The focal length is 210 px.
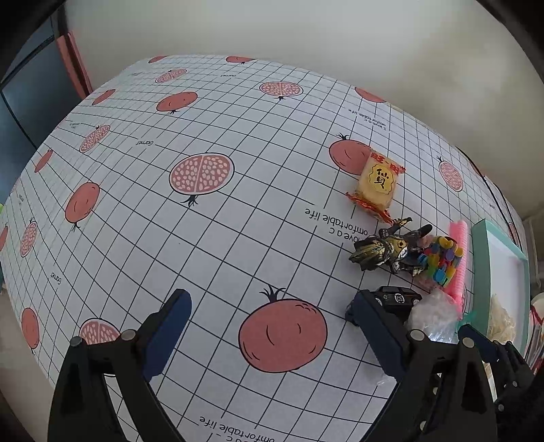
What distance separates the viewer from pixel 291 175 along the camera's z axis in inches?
8.35

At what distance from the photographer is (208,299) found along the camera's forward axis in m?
0.16

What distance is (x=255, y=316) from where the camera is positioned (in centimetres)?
15.7

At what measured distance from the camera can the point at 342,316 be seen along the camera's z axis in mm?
160

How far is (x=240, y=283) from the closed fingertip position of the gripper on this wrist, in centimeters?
4.4

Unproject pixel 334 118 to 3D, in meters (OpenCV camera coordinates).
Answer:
(0.092, -0.168, 0.261)

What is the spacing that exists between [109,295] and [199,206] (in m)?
0.13

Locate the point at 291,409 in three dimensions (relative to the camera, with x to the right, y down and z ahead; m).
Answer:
(0.016, 0.144, 0.125)

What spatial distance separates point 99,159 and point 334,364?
1.252 ft

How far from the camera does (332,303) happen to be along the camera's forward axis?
0.537 feet

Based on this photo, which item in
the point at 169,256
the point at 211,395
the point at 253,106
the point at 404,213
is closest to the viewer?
the point at 211,395

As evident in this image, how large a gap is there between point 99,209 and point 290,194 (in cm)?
22.5

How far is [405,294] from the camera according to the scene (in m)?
0.14

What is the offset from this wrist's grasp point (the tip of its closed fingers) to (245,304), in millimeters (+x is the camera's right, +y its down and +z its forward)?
(-20, 22, 30)

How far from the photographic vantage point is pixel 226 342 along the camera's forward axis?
0.482 ft

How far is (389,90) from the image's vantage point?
0.33 m

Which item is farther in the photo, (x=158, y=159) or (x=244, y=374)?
(x=158, y=159)

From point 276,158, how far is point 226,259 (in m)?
0.12

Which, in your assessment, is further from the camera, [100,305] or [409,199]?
[409,199]

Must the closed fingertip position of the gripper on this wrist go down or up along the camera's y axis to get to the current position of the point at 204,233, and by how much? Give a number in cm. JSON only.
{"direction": "up", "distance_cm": 3.6}

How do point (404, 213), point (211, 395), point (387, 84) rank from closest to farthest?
point (211, 395)
point (404, 213)
point (387, 84)

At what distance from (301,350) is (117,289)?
6.87 inches

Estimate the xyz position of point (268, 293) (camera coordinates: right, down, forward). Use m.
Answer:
(-0.003, 0.048, 0.165)

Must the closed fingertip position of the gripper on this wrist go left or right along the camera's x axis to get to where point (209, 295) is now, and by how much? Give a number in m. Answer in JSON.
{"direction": "left", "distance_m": 0.050}

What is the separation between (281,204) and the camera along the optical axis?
198 millimetres

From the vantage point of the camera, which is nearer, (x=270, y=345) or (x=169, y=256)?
(x=270, y=345)

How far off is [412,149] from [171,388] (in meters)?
0.42
